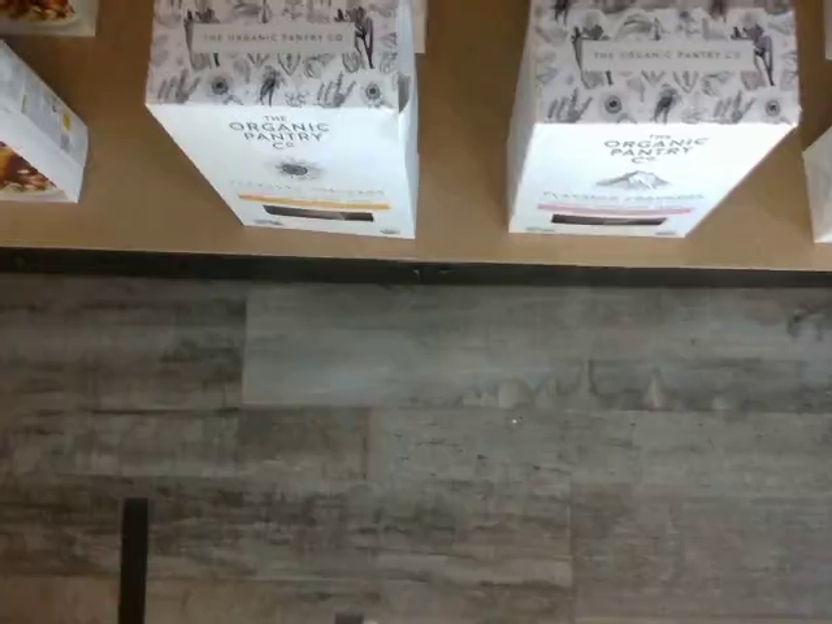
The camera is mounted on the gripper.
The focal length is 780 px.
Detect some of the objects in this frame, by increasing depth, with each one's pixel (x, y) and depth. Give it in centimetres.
1. white patterned food box: [632, 117]; 36.3 cm
2. white patterned food box: [302, 115]; 37.2 cm
3. white patterned food box: [43, 143]; 49.7 cm

